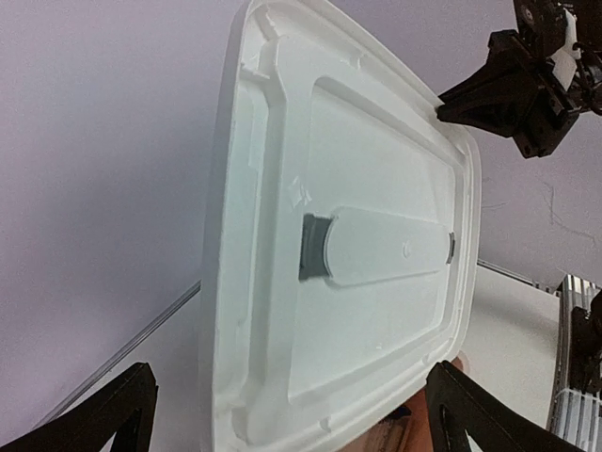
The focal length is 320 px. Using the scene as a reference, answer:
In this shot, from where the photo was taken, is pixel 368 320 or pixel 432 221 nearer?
pixel 368 320

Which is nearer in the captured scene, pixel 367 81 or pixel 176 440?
pixel 367 81

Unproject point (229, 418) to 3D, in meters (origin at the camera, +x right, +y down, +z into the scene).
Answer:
(-0.022, 0.070, 0.097)

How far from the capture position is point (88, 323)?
45.2 cm

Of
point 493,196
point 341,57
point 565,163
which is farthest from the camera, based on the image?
point 493,196

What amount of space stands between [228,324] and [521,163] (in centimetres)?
64.7

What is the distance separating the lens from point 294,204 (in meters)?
0.124

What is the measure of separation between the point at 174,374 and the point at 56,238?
0.964 feet

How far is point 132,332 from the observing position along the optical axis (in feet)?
1.771

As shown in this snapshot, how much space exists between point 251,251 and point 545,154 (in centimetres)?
25.8

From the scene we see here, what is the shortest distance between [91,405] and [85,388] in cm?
56.9

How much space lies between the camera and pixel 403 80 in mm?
180

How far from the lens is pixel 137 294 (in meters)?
0.532

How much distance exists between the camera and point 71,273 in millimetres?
409

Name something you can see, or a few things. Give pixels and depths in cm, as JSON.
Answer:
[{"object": "lid", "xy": [348, 235], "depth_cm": 15.2}]

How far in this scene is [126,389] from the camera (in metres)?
0.074

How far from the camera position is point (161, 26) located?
40.2 cm

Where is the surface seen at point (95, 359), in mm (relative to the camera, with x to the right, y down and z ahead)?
(-363, 256, 477)
